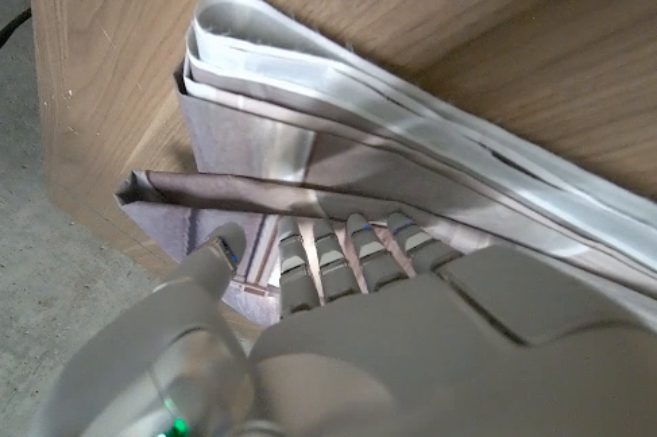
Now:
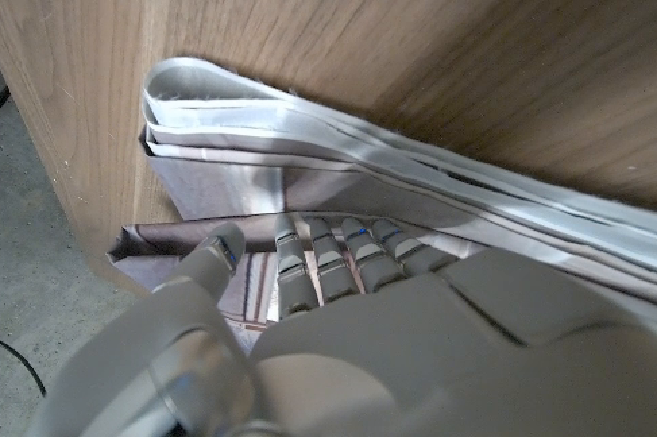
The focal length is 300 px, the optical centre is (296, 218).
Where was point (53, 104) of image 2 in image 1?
[82, 37]
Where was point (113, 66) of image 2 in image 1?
[174, 30]
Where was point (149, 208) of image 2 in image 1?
[152, 158]
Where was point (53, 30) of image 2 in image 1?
out of view
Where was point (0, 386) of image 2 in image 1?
out of view
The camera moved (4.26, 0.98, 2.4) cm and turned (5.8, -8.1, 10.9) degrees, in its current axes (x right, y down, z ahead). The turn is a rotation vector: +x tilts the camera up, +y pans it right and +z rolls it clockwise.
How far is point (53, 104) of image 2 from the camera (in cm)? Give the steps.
Match in image 1: (82, 37)
Lens distortion: small, but non-square pixels can throw off triangulation
Depth ≈ 22.8 cm
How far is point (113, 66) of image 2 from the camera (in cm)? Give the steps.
Match in image 1: (174, 30)
Lens distortion: small, but non-square pixels can throw off triangulation
Depth ≈ 17.3 cm
